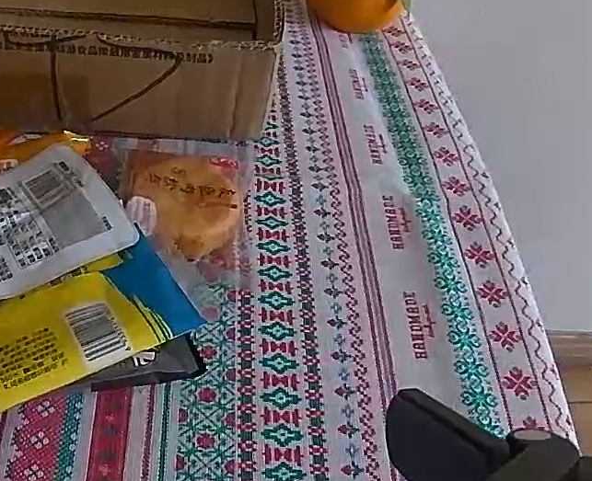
How far does the woven patterned cloth seen at column 284, row 337 lie from the point of view of this shot? Tell me briefly.
=> Close to 30.4 cm.
I need the actual distance from pixel column 573, row 294 to the woven patterned cloth seen at column 284, row 337, not the on-screen one. Tell me briefly.
=> roughly 76.0 cm
Say how far pixel column 130, row 455 is from pixel column 305, row 108. Tell me briefly.
=> It's about 26.4 cm.
Pixel column 588, row 165: how much farther than pixel column 130, row 455? Tell me briefly.
=> The gap is 52.8 cm.
Estimate depth: pixel column 103, row 173. Tell me briefly.
=> It's roughly 34.8 cm from the lens.
please estimate depth for pixel column 573, row 294
Tell me briefly.
=> It's about 94.1 cm away.
